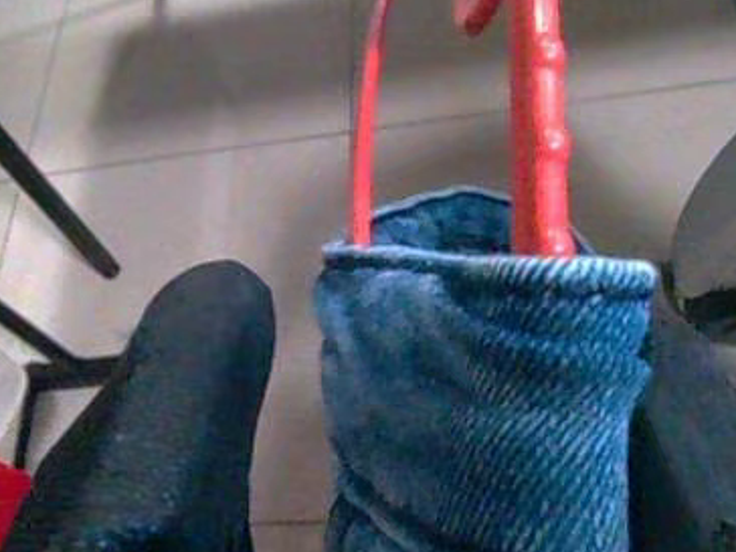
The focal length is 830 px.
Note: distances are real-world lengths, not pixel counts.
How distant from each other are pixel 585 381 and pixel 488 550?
1.6 centimetres

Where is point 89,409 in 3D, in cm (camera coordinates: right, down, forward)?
(-2.5, 1.2, 7.2)

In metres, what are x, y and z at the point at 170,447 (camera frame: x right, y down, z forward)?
(-0.015, 0.013, 0.063)

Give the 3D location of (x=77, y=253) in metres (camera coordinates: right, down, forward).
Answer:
(-0.423, -0.031, 1.164)

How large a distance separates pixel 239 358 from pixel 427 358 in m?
0.017

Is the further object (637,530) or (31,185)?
(31,185)

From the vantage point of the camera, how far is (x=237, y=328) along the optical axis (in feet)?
0.251

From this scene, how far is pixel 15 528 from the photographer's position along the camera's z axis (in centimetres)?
6.1

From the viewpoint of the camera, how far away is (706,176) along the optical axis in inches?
22.78

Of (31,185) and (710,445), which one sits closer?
(710,445)

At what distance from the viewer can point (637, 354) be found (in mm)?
63

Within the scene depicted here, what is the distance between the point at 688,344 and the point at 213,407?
44mm

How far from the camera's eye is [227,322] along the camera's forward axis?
7.7cm

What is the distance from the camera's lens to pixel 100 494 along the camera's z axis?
5.9 cm

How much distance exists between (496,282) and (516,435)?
0.046 ft

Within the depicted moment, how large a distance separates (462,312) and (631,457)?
0.72 inches

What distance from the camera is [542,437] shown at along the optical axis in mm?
66

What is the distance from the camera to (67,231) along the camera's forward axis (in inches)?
39.85

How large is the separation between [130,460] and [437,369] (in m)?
0.026

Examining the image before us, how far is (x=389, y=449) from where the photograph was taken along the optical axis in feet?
0.258
